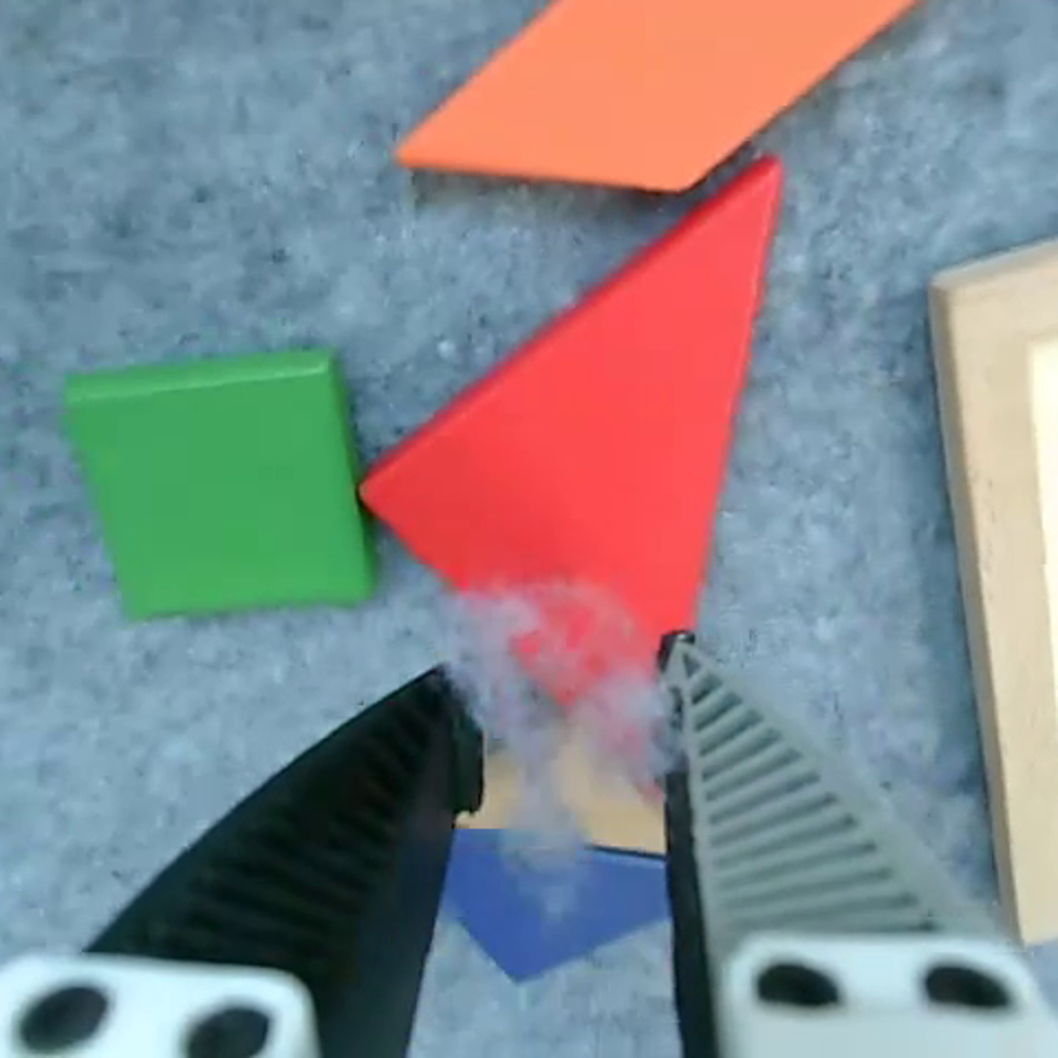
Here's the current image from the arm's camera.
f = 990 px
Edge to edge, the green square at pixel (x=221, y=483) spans 3.6 cm.
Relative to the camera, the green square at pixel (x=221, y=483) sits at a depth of 13.1 cm.
